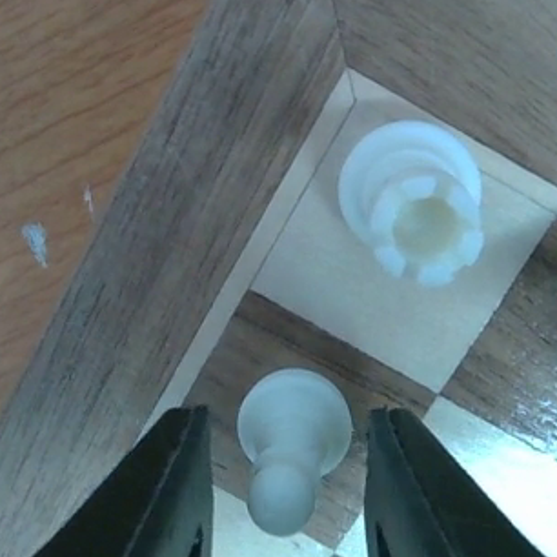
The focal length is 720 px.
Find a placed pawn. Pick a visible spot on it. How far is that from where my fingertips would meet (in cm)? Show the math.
Where the fingertips would meet: at (291, 453), depth ≈ 9.5 cm
Placed pawn: at (295, 425), depth ≈ 9.4 cm
Forward = object depth - fingertip depth = 9.4 - 9.5 = -0.1 cm
Right of the fingertips ≈ 0.1 cm
Down from the fingertips ≈ -0.4 cm
Distance = √(forward² + right² + down²) = √((-0.1)² + 0.1² + (-0.4)²) = 0.4 cm
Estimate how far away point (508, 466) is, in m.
0.10
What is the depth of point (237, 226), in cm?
9.8
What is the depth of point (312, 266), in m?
0.10
